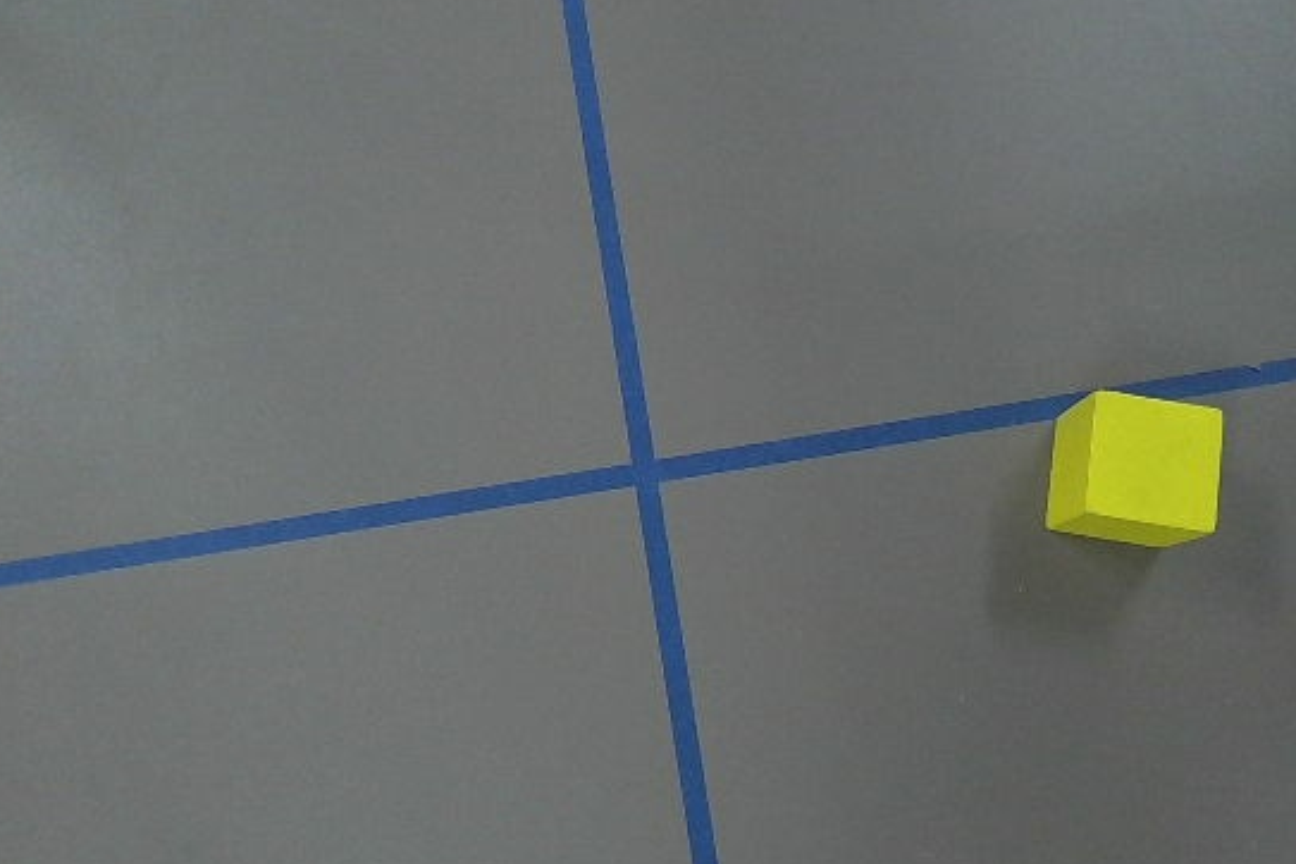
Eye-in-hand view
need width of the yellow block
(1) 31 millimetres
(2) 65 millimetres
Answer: 2
